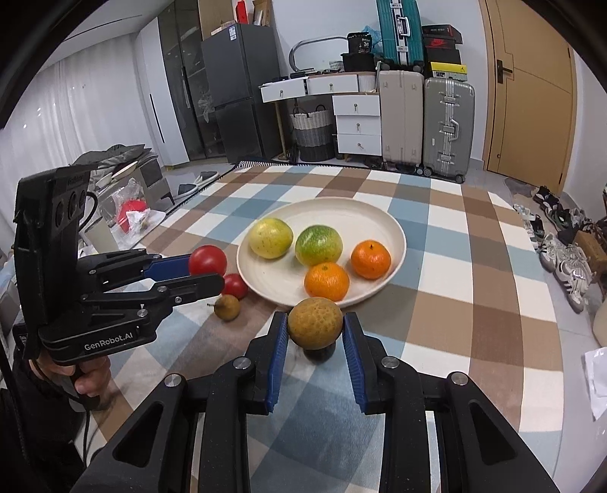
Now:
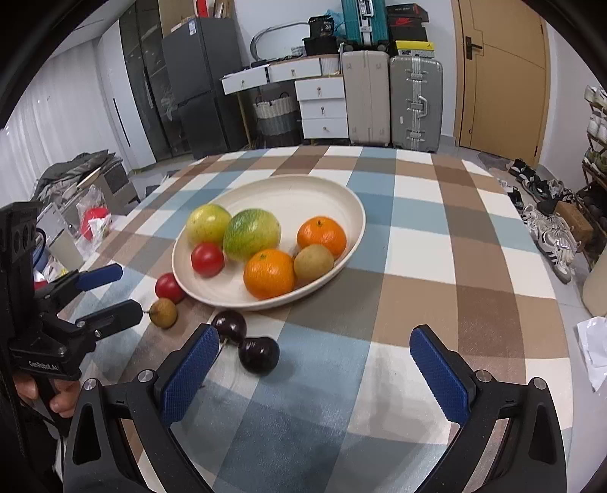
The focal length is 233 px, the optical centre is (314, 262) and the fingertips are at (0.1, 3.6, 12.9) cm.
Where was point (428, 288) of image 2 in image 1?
[451, 304]
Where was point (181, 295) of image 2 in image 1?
[243, 294]
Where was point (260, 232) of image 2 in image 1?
[326, 247]
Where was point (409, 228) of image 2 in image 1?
[439, 254]
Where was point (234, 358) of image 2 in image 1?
[294, 348]
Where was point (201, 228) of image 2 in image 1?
[267, 240]
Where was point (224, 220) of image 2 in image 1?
[287, 234]
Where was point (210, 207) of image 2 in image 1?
[273, 220]
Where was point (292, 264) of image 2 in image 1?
[347, 276]
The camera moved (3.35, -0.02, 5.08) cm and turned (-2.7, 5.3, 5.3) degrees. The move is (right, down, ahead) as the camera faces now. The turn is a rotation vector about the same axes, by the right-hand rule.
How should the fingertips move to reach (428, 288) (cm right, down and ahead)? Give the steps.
In image 1: (451, 304)
Lens distortion: too large to triangulate
Depth by eye ≈ 19.9 cm
Right of the camera ≈ 10.6 cm
Down from the camera ≈ 2.4 cm
Offset = (right, down, depth) - fingertips = (10.6, 2.4, 19.9) - (0.1, 3.6, 12.9) = (10.5, -1.2, 7.0) cm
Between the fingers? no
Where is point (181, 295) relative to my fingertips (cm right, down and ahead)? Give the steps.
In image 1: (243, 294)
Lens distortion: too large to triangulate
Depth by eye ≈ 21.8 cm
Right of the camera ≈ -14.2 cm
Down from the camera ≈ 3.6 cm
Offset = (right, down, depth) - fingertips = (-14.2, 3.6, 21.8) - (0.1, 3.6, 12.9) = (-14.3, 0.0, 8.9) cm
Between the fingers? no
